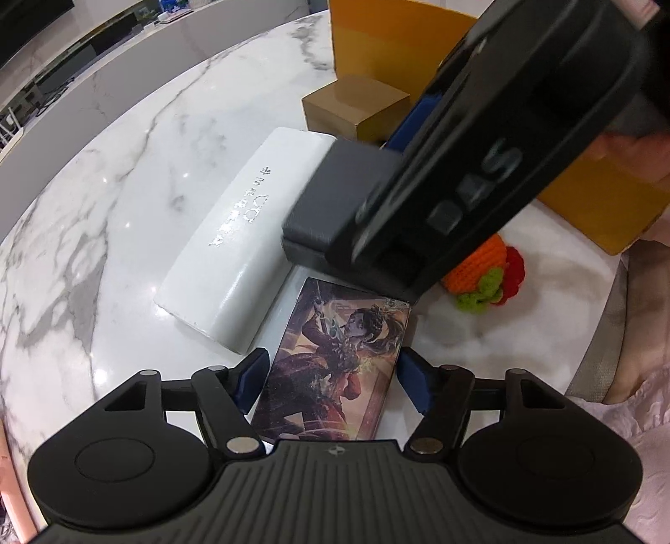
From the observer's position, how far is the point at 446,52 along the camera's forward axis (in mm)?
153

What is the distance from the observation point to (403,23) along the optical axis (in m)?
0.15

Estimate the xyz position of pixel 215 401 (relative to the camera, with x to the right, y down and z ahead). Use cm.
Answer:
(-3.4, 3.4, 7.7)

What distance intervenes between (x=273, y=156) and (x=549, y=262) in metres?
0.19

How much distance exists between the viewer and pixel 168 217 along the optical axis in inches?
8.68

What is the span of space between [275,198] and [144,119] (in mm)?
296

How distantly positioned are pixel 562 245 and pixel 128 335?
310 mm

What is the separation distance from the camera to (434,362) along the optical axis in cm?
15.8

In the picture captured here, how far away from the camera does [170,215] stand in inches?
8.69

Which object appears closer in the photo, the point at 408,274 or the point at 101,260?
the point at 408,274

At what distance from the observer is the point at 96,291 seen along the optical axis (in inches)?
7.92

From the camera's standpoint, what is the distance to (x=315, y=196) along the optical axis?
0.453 ft

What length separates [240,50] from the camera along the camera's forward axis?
35.2cm

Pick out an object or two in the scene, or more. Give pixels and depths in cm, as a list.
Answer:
- flat illustrated card box (331,368): 13.4 cm

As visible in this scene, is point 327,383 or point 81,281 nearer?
point 327,383

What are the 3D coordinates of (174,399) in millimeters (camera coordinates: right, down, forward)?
(-51, 38, 83)

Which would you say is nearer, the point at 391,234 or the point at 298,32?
the point at 391,234

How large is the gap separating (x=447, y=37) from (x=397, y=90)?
0.05m
